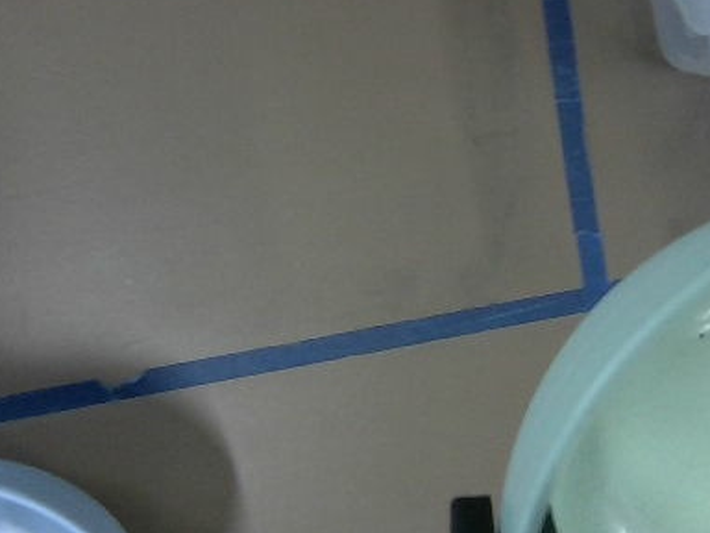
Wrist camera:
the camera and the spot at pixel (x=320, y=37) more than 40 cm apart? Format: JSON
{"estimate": false}
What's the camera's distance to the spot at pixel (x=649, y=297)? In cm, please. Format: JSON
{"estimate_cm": 15}
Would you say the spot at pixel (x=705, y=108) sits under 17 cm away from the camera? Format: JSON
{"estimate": false}
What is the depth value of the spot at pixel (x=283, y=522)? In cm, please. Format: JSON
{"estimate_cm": 35}
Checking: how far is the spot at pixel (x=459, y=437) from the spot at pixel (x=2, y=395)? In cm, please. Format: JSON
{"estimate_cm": 17}
